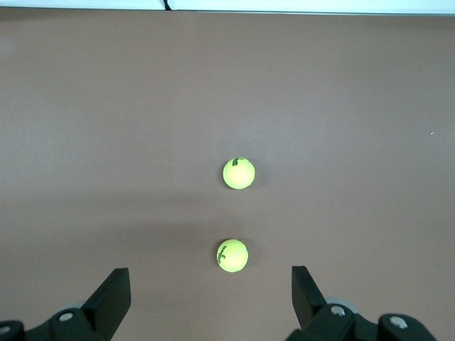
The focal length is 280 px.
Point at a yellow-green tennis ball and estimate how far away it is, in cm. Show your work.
Position in the image: (232, 252)
Opposite edges: (232, 239), (232, 272)
Span in the image = 272 − 239 = 33 px
Actual span ≈ 6.7 cm
Distance = focal length × actual span / span in the image = 280 × 6.7 / 33 = 56.8 cm
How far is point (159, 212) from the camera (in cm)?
62.1
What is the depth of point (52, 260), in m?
0.620
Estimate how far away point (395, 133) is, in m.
0.622
